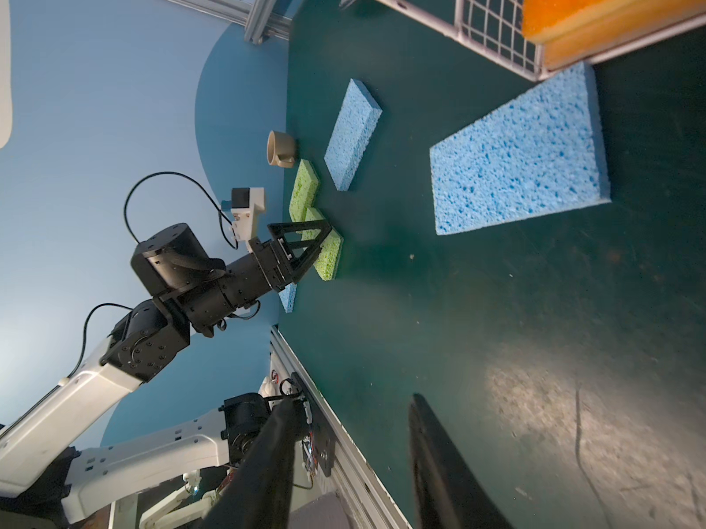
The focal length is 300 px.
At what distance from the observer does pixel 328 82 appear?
0.486 m

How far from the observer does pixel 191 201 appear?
68.7 cm

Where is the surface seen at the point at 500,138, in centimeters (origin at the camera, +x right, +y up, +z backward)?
(10.4, 8.4, -20.6)

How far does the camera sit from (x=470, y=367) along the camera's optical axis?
0.838ft

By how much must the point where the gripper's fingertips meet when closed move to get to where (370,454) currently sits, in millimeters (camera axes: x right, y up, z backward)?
(25, -181, -298)

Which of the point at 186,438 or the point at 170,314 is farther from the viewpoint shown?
the point at 186,438

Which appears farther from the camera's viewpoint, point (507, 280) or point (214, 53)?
point (214, 53)

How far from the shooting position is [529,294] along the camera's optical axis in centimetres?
20.9

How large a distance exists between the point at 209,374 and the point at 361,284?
1.972ft

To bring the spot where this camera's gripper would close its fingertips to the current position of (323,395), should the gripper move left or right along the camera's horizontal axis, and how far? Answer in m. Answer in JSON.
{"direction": "left", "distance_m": 0.048}

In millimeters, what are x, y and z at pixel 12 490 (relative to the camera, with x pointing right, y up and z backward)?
(-388, -240, -349)

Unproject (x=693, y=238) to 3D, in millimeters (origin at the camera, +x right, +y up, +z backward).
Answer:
(158, 11, -141)

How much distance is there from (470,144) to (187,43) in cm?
71.5

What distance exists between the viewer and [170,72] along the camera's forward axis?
24.34 inches

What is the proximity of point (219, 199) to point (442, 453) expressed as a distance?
757mm

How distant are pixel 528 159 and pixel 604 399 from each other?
13.8 centimetres

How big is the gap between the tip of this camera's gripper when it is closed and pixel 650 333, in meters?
0.165

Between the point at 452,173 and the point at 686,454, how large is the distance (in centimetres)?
19.6

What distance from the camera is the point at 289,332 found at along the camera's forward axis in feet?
2.278

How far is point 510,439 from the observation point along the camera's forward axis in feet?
0.745

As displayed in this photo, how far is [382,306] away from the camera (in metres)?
0.363

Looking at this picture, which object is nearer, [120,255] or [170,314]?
[170,314]

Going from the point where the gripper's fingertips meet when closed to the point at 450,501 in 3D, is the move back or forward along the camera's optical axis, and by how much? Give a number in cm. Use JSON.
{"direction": "back", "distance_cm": 3.1}

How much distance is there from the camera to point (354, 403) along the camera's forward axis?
42.8 centimetres

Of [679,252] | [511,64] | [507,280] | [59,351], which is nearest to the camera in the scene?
[679,252]

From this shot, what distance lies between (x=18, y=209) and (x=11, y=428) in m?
0.424

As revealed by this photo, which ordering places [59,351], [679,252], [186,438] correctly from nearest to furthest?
[679,252] → [186,438] → [59,351]
